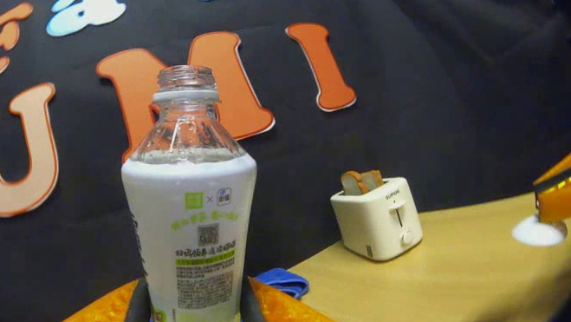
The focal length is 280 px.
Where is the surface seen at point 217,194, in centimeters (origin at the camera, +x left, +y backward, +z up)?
(2.2, -8.9, -1.3)

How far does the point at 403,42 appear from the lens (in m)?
0.69

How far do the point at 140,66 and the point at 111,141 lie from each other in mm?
178

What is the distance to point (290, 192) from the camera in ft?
1.83

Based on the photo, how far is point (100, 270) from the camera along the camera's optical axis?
1.284ft

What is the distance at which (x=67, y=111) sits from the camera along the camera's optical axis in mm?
398

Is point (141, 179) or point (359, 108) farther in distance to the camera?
point (359, 108)

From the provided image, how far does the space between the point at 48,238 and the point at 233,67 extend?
0.53 m

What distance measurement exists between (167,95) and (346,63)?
2.156 ft

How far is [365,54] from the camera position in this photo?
697mm

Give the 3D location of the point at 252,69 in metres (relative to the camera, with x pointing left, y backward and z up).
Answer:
(0.059, -0.550, 0.215)

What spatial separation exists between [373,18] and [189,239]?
852 mm

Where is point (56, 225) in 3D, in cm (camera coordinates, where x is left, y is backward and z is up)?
(39.8, -35.9, -14.0)

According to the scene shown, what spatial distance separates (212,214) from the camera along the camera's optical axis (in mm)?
90

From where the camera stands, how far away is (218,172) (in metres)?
0.09

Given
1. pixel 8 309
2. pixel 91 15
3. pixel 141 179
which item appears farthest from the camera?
pixel 91 15

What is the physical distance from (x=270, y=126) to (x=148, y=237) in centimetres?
47.2

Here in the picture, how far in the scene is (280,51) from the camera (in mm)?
588

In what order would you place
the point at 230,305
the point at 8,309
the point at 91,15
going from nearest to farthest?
the point at 230,305, the point at 8,309, the point at 91,15

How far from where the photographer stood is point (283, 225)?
0.55 meters

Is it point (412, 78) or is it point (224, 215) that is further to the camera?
point (412, 78)

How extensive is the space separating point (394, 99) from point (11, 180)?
902 mm

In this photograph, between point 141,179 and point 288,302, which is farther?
point 288,302
